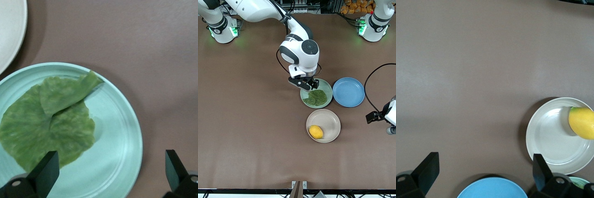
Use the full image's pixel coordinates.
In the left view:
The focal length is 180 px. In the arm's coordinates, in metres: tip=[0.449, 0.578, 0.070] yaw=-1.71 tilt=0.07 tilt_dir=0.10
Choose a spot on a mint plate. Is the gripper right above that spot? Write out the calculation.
Mint plate: at (119, 137)
Spot straight below the gripper: (115, 133)
Offset right in the picture: about 0.005 m
Offset up in the picture: about -0.005 m
Picture right, in the arm's axes = (cos(yaw), sin(yaw)) = (cos(-1.71), sin(-1.71)) = (-0.139, -0.990)
Picture up, in the arm's axes = (-sin(yaw), cos(yaw)) = (0.990, -0.139)
Move = offset right * picture right + offset up * picture up = 0.005 * (-0.139, -0.990) + (-0.005) * (0.990, -0.139) = (-0.006, -0.004) m
Target = tip + move = (0.449, 0.578) + (-0.006, -0.004) = (0.443, 0.574) m
Distance to move = sqrt((-0.006)^2 + (-0.004)^2) = 0.007 m
Lined up (within 0.02 m)? 0.007 < 0.02, so yes
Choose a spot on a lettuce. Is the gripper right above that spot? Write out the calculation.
Lettuce: at (48, 120)
Spot straight below the gripper: (115, 133)
Offset right in the picture: about -0.076 m
Offset up in the picture: about 0.019 m
Picture right, in the arm's axes = (cos(yaw), sin(yaw)) = (cos(-1.71), sin(-1.71)) = (-0.139, -0.990)
Picture up, in the arm's axes = (-sin(yaw), cos(yaw)) = (0.990, -0.139)
Move = offset right * picture right + offset up * picture up = -0.076 * (-0.139, -0.990) + 0.019 * (0.990, -0.139) = (0.029, 0.073) m
Target = tip + move = (0.449, 0.578) + (0.029, 0.073) = (0.478, 0.651) m
Distance to move = sqrt(0.029^2 + 0.073^2) = 0.079 m
Lined up (within 0.02 m)? 0.079 >= 0.02, so no
